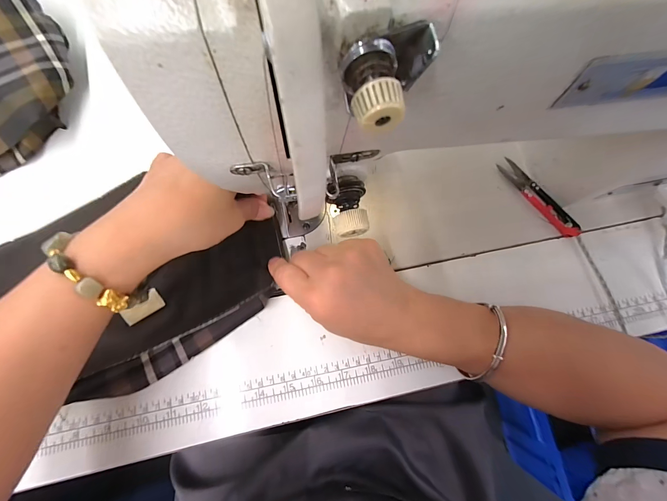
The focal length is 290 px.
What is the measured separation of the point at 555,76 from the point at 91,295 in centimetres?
24.9

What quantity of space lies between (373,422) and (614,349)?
0.984 feet

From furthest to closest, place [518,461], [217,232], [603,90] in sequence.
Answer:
[518,461], [217,232], [603,90]

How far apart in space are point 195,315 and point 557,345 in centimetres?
29.7

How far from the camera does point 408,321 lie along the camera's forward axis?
23.1 centimetres

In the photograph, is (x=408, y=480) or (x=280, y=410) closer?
(x=280, y=410)

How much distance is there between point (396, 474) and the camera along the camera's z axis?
0.387 meters

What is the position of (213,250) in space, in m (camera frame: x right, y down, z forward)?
(-0.117, 0.000, 0.284)

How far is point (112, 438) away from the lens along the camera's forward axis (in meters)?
0.247

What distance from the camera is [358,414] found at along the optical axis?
1.362 ft

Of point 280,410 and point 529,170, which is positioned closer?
point 280,410

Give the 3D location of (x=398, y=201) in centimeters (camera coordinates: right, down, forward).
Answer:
(6.9, -5.2, 30.8)

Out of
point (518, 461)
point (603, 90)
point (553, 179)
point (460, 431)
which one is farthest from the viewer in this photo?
point (518, 461)

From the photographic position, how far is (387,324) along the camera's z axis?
0.226 metres

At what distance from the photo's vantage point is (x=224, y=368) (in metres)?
0.264

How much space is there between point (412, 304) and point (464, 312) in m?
0.045

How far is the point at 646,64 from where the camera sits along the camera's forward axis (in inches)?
4.56

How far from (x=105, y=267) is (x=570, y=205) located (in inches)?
15.92

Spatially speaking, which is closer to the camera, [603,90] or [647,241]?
[603,90]

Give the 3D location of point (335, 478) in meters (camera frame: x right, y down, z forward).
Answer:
(0.002, 0.311, 0.395)

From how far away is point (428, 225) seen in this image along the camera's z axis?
1.003 ft

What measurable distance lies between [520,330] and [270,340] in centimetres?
21.0

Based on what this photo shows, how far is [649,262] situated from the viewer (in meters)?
0.307
